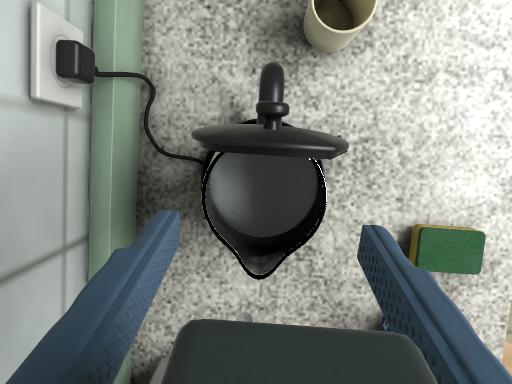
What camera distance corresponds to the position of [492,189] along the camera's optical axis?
1.831 feet

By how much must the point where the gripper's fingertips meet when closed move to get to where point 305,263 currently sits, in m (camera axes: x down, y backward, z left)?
(0.092, -0.407, -0.071)

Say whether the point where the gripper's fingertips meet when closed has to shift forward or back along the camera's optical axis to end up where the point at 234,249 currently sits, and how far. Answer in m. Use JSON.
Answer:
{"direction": "forward", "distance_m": 0.190}

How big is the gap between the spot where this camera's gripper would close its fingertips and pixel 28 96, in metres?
0.293

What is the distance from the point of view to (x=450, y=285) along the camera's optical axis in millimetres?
575

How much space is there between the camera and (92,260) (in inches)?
18.68

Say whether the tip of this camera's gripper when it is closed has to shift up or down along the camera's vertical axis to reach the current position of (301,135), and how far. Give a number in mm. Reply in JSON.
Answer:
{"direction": "up", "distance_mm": 58}

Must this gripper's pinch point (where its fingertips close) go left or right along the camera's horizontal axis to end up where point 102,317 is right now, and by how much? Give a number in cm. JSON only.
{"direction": "left", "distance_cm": 4.5}

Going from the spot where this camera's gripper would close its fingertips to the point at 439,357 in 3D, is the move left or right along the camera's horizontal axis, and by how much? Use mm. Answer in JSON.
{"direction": "right", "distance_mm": 39}

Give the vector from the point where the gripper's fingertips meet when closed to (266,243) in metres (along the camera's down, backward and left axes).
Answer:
(0.044, -0.287, -0.007)

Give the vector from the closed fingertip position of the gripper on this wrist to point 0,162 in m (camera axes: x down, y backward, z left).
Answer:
(-0.044, -0.139, 0.218)

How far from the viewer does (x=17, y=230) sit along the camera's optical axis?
33.5cm

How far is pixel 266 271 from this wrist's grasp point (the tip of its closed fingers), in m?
0.202

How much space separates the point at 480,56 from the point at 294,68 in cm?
27.0

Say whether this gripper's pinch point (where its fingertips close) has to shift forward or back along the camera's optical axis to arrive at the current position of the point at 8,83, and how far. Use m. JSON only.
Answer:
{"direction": "forward", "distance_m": 0.142}

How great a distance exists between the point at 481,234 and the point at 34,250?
569 millimetres

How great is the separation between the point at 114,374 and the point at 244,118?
1.578 feet

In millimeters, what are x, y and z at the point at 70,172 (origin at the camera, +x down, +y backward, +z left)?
(-22, -422, 212)

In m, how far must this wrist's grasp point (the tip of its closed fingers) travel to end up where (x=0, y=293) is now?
0.280

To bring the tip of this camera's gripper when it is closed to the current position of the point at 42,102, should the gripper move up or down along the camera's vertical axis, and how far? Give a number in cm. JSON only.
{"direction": "up", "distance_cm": 10.6}
